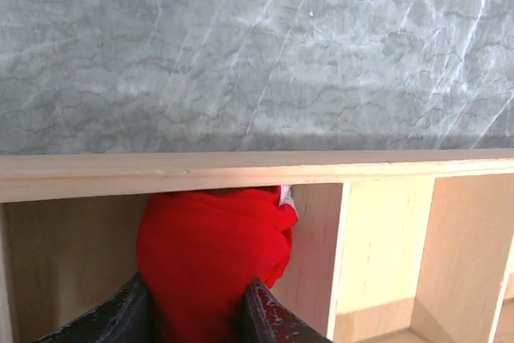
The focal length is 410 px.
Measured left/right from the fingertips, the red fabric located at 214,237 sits 0.2 inches right.
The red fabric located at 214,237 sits 4.7 inches from the camera.
